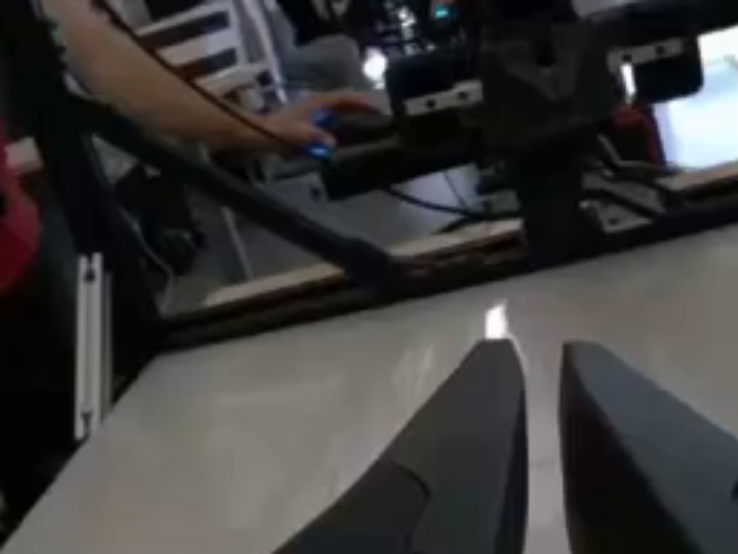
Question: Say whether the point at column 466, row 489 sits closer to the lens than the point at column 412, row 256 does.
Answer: yes

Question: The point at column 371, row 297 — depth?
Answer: 75.5 cm

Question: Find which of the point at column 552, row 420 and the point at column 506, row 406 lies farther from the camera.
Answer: the point at column 552, row 420

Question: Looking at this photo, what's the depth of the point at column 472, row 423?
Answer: 8.3 cm

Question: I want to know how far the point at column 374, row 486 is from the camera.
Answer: 7.1 cm

